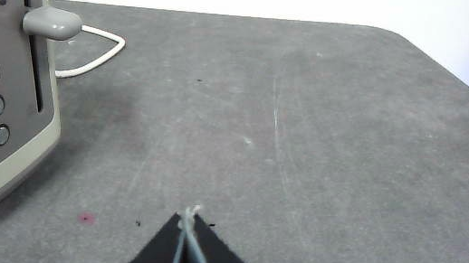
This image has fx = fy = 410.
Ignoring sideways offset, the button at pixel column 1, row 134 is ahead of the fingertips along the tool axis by 12.3 cm.
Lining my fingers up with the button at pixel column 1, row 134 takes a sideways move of 11.8 cm left.
